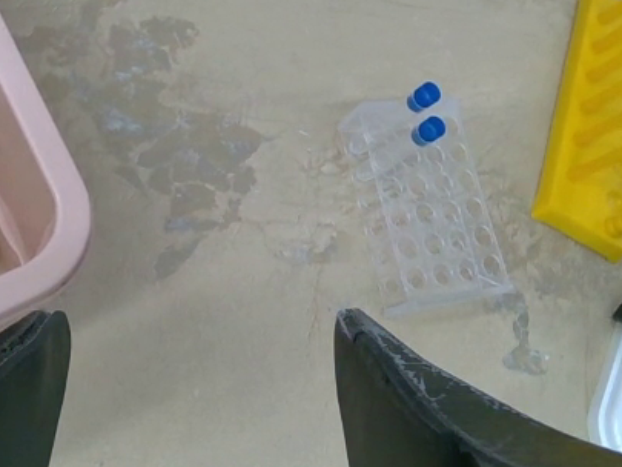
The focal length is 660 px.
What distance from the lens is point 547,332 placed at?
472 millimetres

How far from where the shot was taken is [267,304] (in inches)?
15.44

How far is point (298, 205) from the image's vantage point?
0.420 meters

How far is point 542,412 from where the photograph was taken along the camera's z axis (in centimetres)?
45.2

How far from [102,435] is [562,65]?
1.488 ft

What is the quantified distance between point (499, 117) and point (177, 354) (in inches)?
11.97

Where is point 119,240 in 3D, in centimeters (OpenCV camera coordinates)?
(-10.9, 0.4, 36.5)

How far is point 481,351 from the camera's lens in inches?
17.57

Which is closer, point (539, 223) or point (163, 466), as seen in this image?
point (163, 466)

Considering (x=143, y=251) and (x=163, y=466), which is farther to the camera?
(x=143, y=251)

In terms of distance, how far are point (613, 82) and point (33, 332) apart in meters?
0.534

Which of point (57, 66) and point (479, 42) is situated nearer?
point (57, 66)

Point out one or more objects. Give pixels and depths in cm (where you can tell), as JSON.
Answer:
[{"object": "clear rack", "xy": [426, 215]}, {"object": "pink bin", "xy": [19, 100], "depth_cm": 21.7}]

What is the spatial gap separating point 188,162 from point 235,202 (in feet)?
0.124

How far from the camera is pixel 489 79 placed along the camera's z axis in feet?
1.705

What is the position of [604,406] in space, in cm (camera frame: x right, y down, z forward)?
(19.3, 11.5, 46.6)

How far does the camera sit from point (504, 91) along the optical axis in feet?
1.713

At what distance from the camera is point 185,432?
35.2cm
